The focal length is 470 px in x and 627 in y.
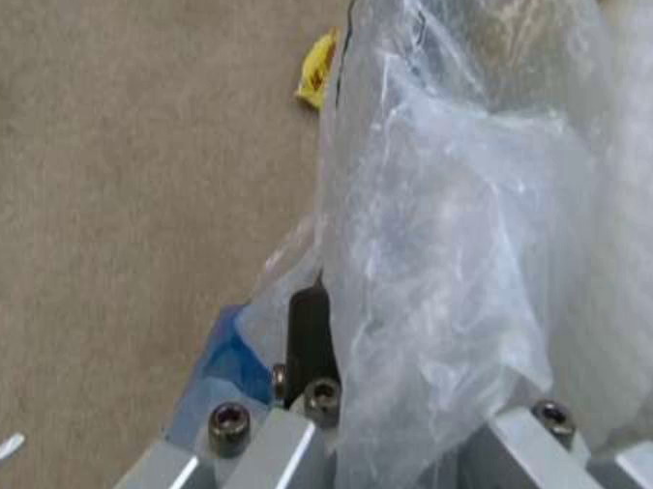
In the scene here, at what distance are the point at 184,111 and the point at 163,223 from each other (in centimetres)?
10.8

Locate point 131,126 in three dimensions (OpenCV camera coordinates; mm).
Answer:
(-203, -92, 488)

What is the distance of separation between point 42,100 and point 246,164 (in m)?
0.214

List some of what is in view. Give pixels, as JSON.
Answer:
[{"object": "bag", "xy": [448, 224]}]

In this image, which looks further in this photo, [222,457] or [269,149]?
[269,149]

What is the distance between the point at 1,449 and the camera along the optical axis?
1.139 ft

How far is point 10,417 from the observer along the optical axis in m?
0.357

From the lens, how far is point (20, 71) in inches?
19.13

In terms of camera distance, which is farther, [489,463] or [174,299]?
[174,299]

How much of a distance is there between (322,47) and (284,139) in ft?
0.331

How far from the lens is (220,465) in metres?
0.086

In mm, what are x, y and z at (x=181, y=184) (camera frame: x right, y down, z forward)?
(-147, -45, 474)

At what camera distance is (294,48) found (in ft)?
1.894

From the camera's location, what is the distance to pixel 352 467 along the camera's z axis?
0.281 feet

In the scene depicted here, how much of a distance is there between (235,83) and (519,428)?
1.648 feet

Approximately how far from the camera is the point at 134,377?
0.391 m

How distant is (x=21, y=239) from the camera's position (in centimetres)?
41.7
